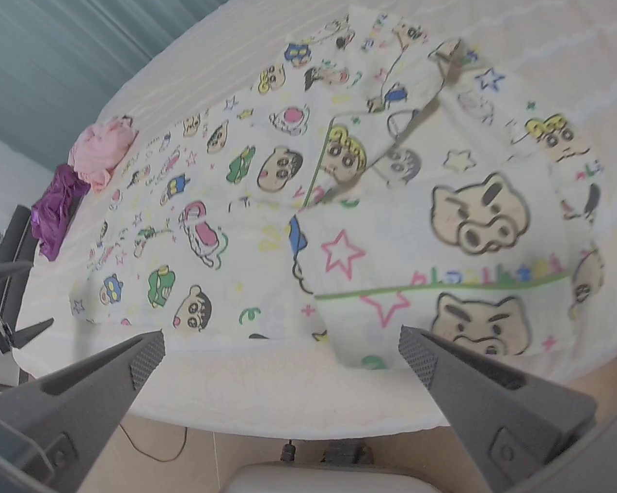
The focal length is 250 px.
Q1. Say the depth of the spot at (x=465, y=141). [inches]
A1. 6.4 inches

Q2. the spot at (x=462, y=316) vs the spot at (x=110, y=110), which is further away
A2. The spot at (x=110, y=110)

Q3. What's the depth of the spot at (x=88, y=187) in this frame in inches?
A3. 21.1 inches

Q4. how far away is the spot at (x=82, y=313) from the camera in this shot
[inches]
A4. 11.2 inches

